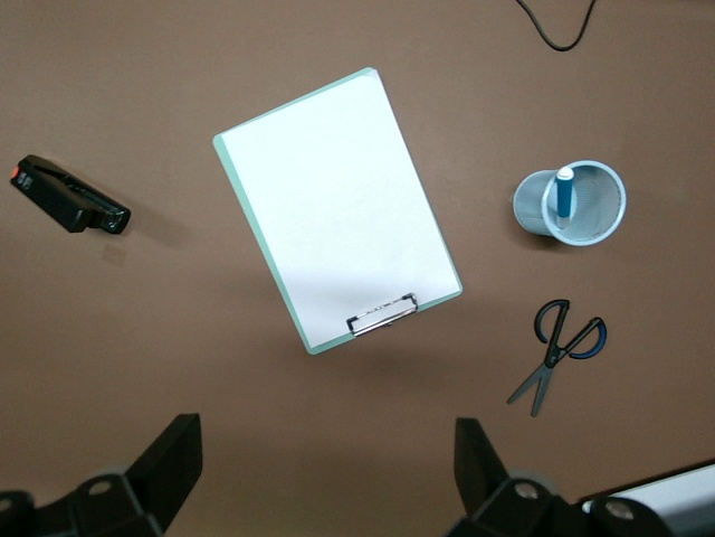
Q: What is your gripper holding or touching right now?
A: My gripper isn't holding anything.
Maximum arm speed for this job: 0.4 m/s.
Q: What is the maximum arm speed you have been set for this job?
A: My maximum arm speed is set to 0.4 m/s.
Q: For alignment with the blue marker at pixel x=563, y=192, how should the TCP move sideways and vertically in the tool frame in mm?
A: 233 mm to the right and 108 mm up
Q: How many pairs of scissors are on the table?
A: There is one pair of scissors.
Q: if the hand moves 400 mm straight ahead, does it still fall short of the blue marker at pixel x=563, y=192
A: no
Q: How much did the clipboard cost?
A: I can't tell from the photo.
